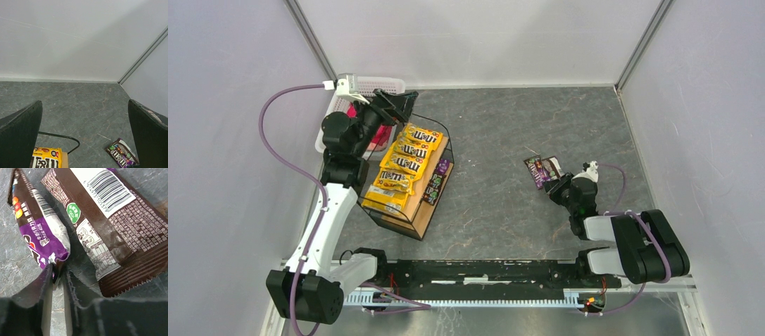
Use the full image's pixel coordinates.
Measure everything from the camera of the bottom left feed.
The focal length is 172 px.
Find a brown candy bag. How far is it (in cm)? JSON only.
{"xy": [114, 219], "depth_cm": 11.2}
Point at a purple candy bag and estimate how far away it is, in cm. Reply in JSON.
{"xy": [39, 227], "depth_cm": 14.8}
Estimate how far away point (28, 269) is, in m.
0.202
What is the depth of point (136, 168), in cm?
12.2
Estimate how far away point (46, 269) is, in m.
0.125
